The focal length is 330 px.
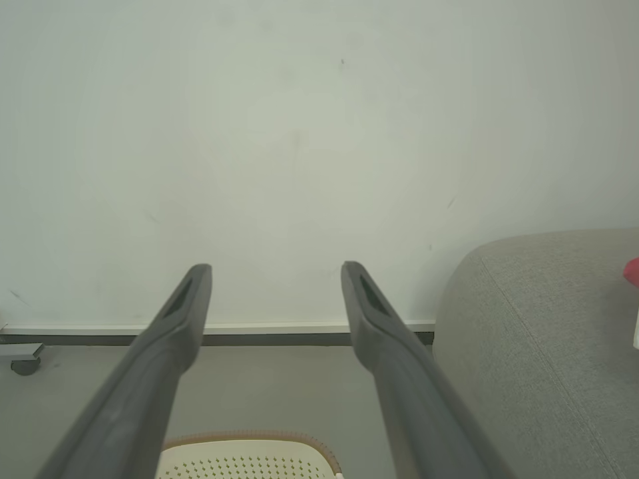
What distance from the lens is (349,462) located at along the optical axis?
0.556m

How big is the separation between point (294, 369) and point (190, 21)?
2.381 feet

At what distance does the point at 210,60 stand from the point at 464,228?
56.1cm

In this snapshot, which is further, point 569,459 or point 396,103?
point 396,103

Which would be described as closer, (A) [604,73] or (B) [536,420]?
(B) [536,420]

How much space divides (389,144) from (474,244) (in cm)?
26.9

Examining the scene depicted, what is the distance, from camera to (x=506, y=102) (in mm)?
570

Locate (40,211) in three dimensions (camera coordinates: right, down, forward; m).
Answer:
(-0.642, -0.069, 0.682)

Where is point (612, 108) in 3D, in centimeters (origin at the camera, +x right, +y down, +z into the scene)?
(47.9, -21.6, 56.3)

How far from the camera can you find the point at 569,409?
291 millimetres

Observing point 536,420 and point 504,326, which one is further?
point 504,326

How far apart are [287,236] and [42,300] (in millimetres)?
713

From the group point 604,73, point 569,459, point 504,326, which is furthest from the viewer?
point 604,73

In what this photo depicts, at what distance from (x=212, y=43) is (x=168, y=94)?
11.7cm

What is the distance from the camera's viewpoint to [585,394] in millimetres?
292

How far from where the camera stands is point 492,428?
36.0 cm

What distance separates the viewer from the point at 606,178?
24.02 inches

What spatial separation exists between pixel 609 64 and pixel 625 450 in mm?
570

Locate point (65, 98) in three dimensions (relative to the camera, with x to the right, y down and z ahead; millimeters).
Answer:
(-486, -274, 583)

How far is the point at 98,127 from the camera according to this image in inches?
23.79

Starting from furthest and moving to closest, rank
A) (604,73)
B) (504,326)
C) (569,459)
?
(604,73), (504,326), (569,459)

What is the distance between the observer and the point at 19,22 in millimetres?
531

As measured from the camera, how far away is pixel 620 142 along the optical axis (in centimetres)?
58.4
